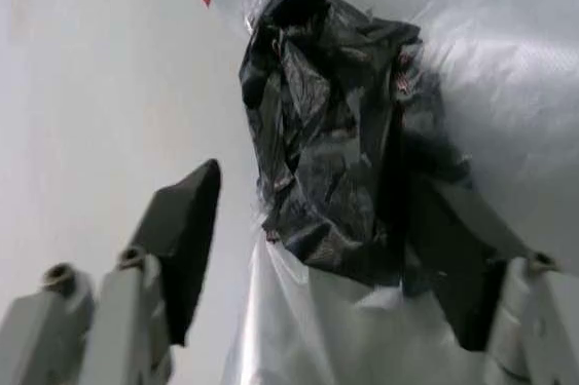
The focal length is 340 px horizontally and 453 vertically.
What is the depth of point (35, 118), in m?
0.35
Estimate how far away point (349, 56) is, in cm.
13.3
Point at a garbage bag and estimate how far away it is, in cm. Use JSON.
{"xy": [344, 109], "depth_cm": 13.2}
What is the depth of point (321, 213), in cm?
12.1
